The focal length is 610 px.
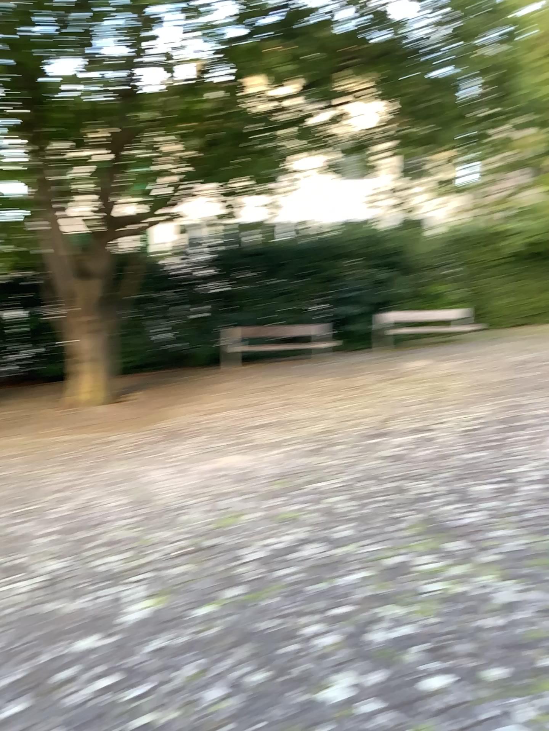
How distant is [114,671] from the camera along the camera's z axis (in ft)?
7.26

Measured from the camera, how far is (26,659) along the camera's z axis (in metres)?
2.35

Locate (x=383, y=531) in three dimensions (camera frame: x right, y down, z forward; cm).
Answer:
(60, 94, 330)

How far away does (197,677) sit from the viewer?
214 centimetres

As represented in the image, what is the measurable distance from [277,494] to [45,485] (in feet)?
6.30

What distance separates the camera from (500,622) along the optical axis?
7.56ft

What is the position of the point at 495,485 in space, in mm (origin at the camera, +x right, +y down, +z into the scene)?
(1400, 810, 3834)

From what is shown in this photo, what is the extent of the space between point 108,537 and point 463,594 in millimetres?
2027

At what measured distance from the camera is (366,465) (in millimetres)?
4562

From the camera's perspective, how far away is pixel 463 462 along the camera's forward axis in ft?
14.3

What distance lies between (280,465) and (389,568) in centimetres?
201

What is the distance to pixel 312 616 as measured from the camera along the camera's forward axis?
2.48 m

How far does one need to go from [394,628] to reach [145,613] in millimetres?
1061

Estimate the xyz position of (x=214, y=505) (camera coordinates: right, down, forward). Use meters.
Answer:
(-0.39, 0.97, 3.97)

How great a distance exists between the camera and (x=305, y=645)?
228 cm

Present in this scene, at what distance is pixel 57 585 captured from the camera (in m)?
2.96
